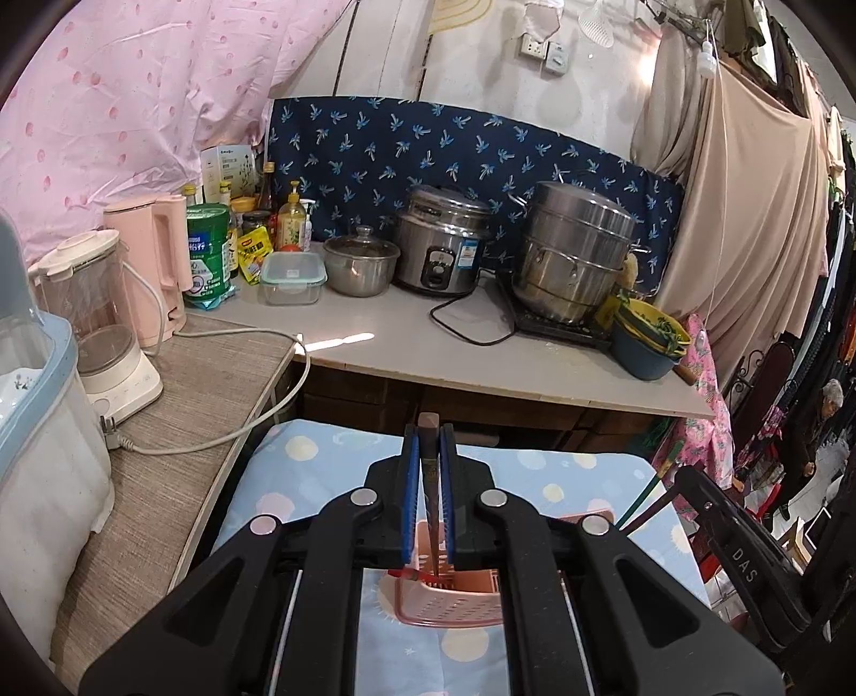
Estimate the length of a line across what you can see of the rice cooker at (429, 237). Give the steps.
Actual size ≈ 22.6 cm
Opposite edges: (396, 228), (482, 254)
Size in pixels = √((482 - 396)² + (254 - 228)²) = 90 px
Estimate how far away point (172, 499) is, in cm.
24.0
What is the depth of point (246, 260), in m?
0.737
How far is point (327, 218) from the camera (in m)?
1.031
